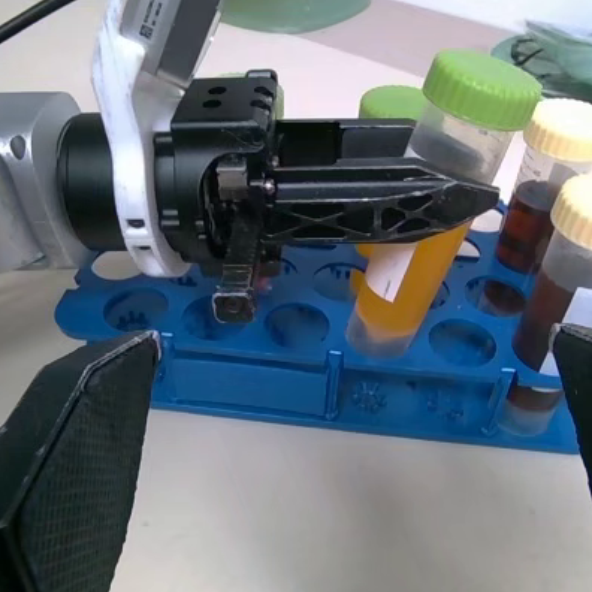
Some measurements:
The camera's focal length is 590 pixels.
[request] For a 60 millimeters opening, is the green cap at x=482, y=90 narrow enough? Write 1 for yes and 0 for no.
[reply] 1
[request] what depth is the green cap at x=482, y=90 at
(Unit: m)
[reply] 0.169 meters
